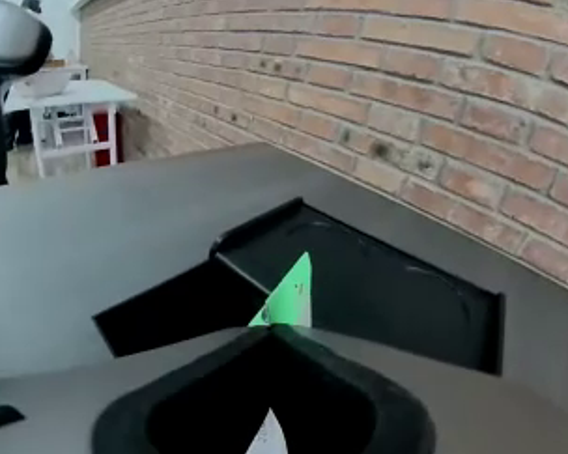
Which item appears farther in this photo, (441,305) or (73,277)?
(73,277)

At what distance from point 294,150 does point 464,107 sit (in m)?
0.421

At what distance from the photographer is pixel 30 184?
15.57 inches

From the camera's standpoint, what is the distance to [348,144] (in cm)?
60.5

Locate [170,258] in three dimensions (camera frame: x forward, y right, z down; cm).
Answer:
(33.0, -13.6, 4.1)

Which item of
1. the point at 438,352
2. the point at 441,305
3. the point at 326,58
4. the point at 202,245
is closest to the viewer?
the point at 438,352

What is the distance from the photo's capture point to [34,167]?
1970 mm

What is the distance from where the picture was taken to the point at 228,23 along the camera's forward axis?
0.745 m

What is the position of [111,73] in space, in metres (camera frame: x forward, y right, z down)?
(1.726, -1.316, -1.127)

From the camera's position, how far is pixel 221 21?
2.513 ft

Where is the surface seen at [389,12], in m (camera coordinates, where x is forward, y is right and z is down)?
(0.438, 0.212, -0.412)

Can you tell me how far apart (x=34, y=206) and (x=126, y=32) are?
5.451 ft

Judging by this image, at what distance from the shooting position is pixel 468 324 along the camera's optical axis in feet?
0.699

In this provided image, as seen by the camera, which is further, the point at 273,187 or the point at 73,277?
the point at 273,187

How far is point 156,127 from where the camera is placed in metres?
1.314

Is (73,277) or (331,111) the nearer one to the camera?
(73,277)

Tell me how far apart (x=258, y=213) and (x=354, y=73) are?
370 mm

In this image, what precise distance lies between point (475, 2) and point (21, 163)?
321.7 cm

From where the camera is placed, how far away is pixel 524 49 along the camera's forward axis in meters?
0.315

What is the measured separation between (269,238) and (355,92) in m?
0.436

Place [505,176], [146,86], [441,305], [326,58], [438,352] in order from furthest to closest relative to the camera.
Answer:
[146,86] > [326,58] > [505,176] > [441,305] > [438,352]

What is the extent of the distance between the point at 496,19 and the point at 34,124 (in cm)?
168.7

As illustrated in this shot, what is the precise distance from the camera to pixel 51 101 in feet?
3.073
